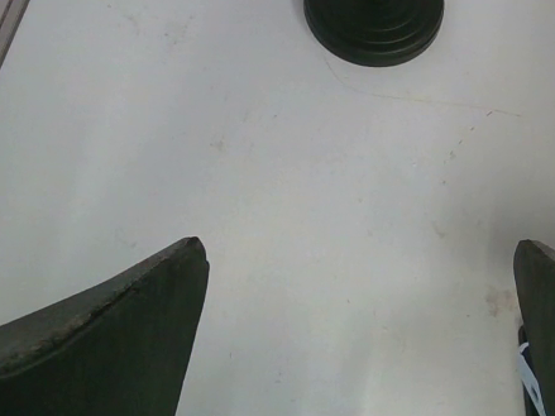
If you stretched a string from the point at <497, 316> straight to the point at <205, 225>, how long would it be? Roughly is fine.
About 21cm
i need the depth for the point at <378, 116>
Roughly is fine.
About 41cm
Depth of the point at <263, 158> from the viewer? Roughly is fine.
About 40cm
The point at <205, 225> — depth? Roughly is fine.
About 39cm
